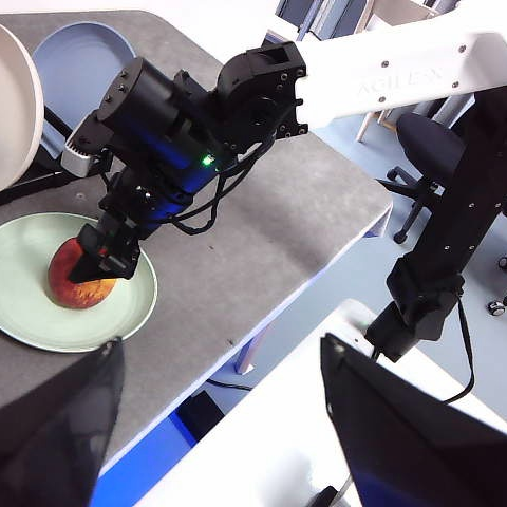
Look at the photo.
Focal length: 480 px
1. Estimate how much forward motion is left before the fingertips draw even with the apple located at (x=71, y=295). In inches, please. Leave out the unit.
13.9
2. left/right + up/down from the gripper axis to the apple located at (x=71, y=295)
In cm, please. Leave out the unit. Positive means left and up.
(+16.3, -15.1)
